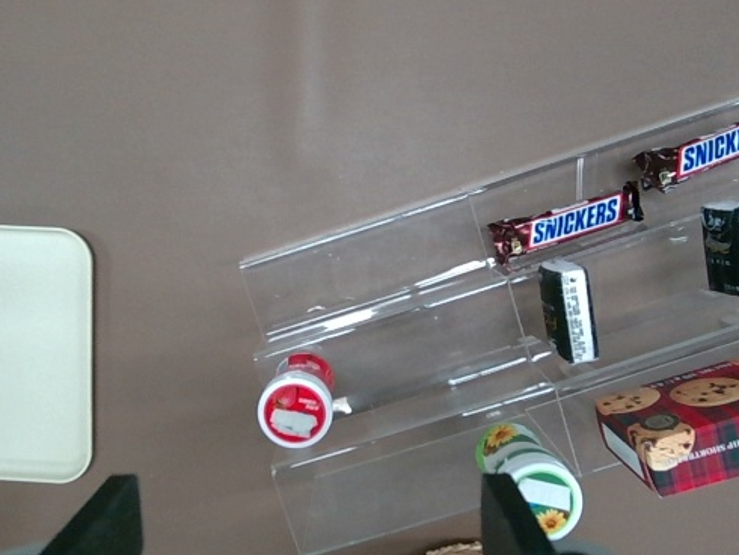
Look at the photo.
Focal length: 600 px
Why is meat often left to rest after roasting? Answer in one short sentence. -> Resting helps the meat keep its juices when it is cut.
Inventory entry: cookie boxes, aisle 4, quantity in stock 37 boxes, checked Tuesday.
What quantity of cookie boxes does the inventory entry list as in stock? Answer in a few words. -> 37 boxes
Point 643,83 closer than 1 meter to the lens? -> yes
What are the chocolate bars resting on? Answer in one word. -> Rack
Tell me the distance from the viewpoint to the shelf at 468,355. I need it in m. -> 0.592 meters
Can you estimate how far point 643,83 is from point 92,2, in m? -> 0.522 meters
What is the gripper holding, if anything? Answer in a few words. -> Nothing
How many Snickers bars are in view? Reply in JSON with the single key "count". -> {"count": 2}
